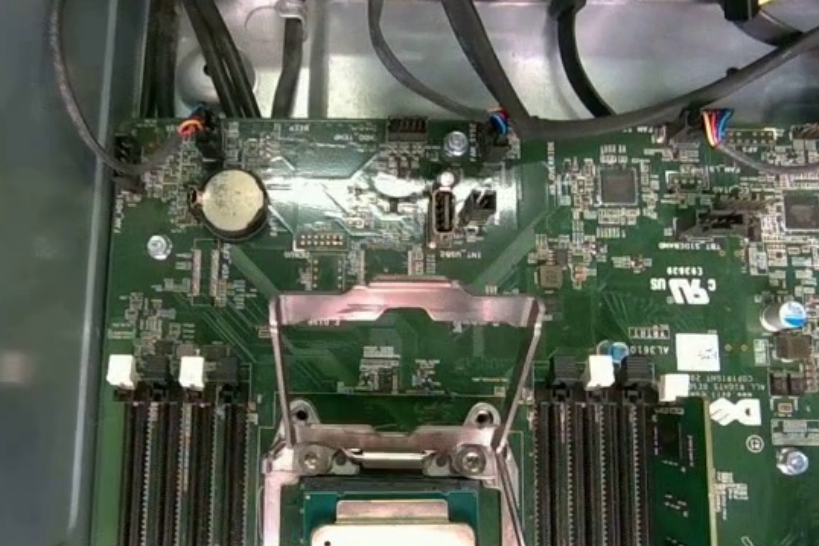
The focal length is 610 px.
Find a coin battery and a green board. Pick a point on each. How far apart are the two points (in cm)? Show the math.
Coin battery: at (232, 203), depth ≈ 18.7 cm
Green board: at (714, 324), depth ≈ 18.5 cm
Gap in the image plane ≈ 15.4 cm
Depth gap = 18.7 - 18.5 = 0.2 cm
Straight-line distance = sqrt(gap in the image plane^2 + depth gap^2) = sqrt(15.4^2 + 0.2^2) = 15.4 cm
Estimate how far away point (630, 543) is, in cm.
17.4
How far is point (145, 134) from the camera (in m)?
0.197
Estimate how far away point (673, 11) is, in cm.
21.4
